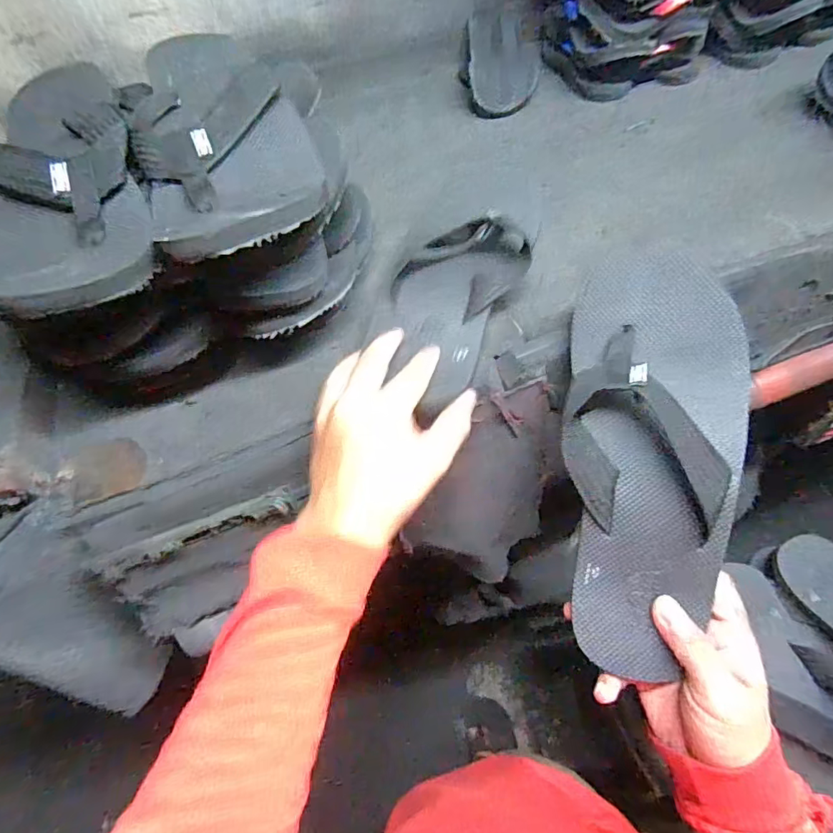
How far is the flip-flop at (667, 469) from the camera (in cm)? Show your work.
Edge pixels: (670, 256), (632, 683)
Physical size ≈ 28.4 cm
Size in pixels = √((670 - 632)² + (683 - 256)²) = 429 px
Focal length ≈ 500 px
Distance = focal length × physical size / size in pixels = 500 × 28.4 / 429 = 33.1 cm
